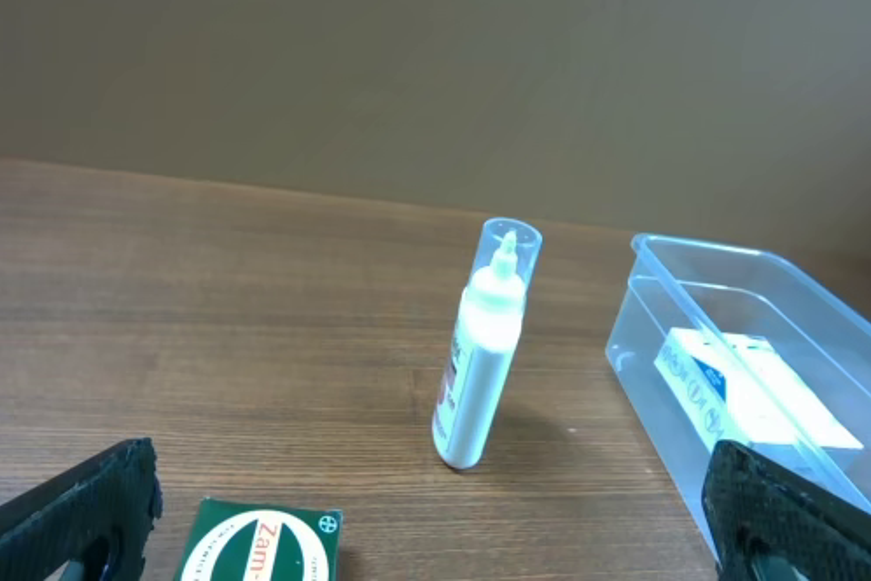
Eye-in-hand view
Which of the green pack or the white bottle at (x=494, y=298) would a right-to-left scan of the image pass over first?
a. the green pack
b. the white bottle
b.
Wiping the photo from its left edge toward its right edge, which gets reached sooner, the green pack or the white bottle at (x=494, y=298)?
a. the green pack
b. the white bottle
a.
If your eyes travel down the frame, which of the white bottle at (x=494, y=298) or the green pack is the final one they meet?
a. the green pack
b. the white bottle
a.
